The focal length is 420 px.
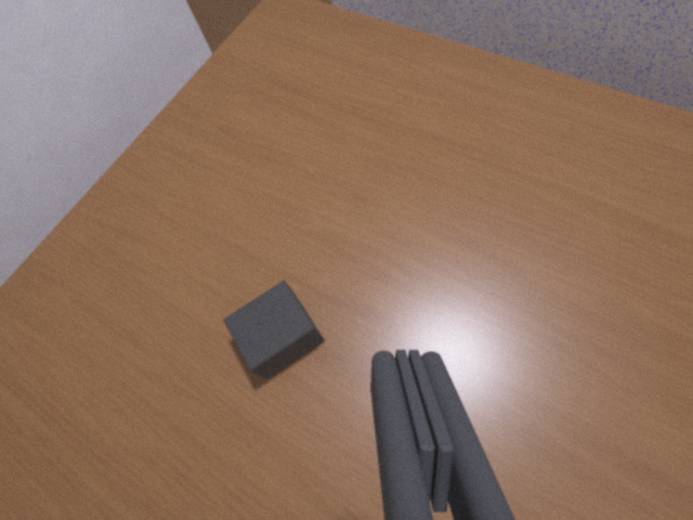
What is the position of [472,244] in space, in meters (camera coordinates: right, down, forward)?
(0.113, -0.014, 0.376)

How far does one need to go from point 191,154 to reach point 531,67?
378mm

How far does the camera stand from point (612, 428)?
1.000 feet

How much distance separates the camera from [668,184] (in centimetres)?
37.4

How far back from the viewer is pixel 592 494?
290mm

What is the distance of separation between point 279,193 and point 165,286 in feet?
0.467

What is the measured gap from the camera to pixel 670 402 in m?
0.306

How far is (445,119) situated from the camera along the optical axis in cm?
43.5

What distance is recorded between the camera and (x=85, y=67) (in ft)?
2.029

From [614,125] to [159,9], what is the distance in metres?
0.678

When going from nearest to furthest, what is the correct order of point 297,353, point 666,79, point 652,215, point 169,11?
1. point 297,353
2. point 652,215
3. point 666,79
4. point 169,11

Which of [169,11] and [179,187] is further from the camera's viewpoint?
[169,11]

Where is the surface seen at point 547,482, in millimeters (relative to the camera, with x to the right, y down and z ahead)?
(142, 157, 297)

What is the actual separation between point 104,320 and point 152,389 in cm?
8.7

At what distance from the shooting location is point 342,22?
51.5cm

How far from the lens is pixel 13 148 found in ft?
1.920

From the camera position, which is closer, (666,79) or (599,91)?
(599,91)

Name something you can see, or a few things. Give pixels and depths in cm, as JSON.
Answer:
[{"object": "block", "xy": [273, 330], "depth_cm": 32.0}]
